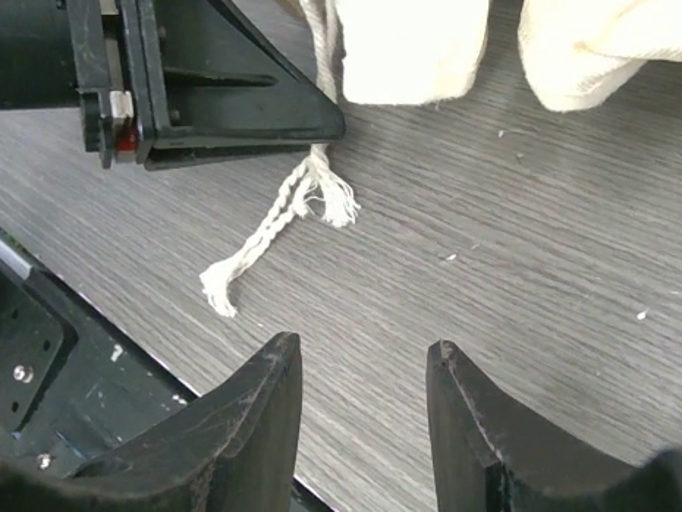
the spot at pixel (82,415) range from camera: 35.1 centimetres.
camera-to-spot at pixel (499,187) distance: 26.0 centimetres.
nearer item, the spot at pixel (87,263) vs the spot at pixel (44,59): The spot at pixel (44,59).
the spot at pixel (480,326) distance from lens: 24.9 centimetres.
the spot at pixel (455,156) depth estimate: 27.4 centimetres.
